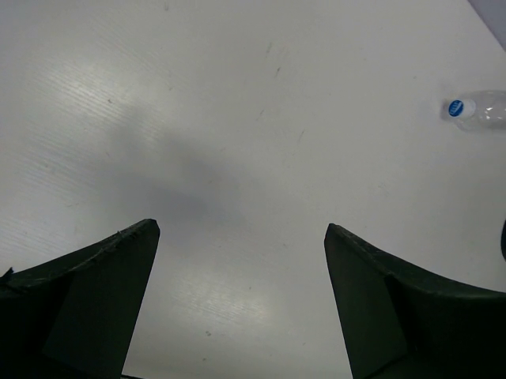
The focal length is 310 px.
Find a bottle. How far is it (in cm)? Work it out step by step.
Pixel: (478, 110)
Edge pixels: (474, 91), (474, 131)
Apparent size = 131 - 91 = 40 px
Actual size ≈ 6.6 cm
Depth = focal length · actual size / apparent size = 310 · 6.6 / 40 = 51.1 cm
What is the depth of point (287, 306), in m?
0.462
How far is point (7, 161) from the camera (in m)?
0.301
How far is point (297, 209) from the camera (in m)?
0.432
